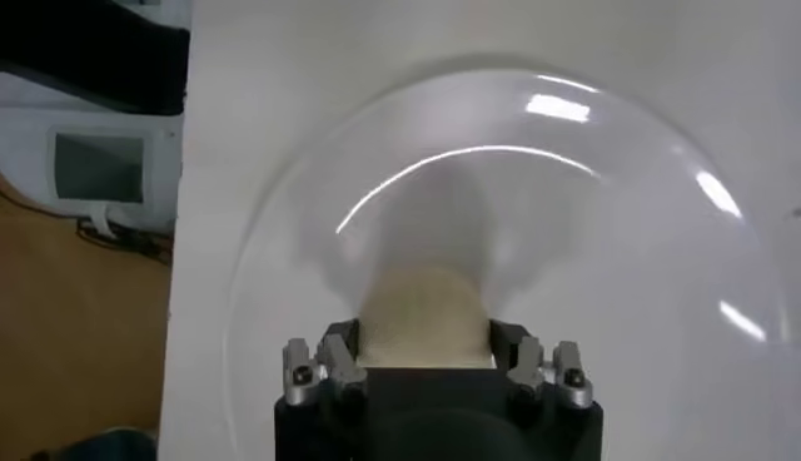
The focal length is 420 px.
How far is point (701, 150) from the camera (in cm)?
26.8
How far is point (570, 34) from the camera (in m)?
0.271
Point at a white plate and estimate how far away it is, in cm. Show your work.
Position in the image: (505, 174)
Edge pixels: (239, 264), (768, 266)
Span in pixels = sqrt((768 - 239)^2 + (266 - 264)^2) = 529 px
True span ≈ 30.9 cm
Depth = focal length * true span / span in pixels = 420 * 30.9 / 529 = 24.5 cm
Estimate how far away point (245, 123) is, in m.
0.267
